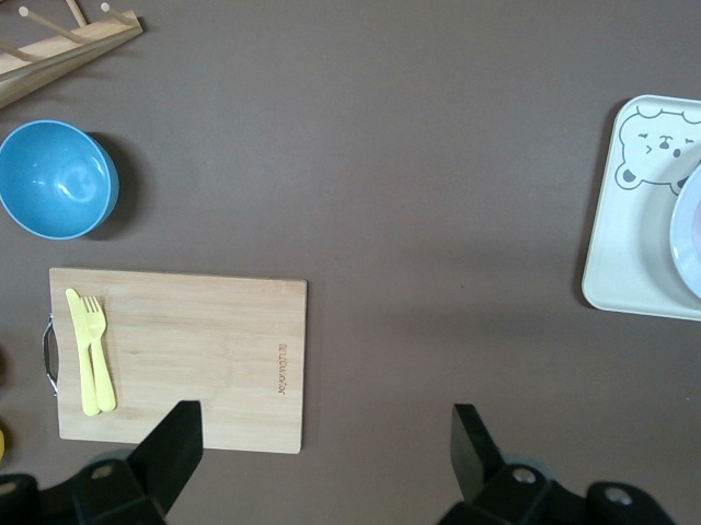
- Say the depth of point <199, 25>. Measure in cm. Just the number.
= 50.8
- please estimate depth for point <538, 351>
Measure in cm. Just the number.
= 56.3
- Does point <291, 175> sit beyond the 70 cm mark from the camera? (Y/N)
= N
- Range to point <179, 37>, in cm? Just the number.
= 51.0
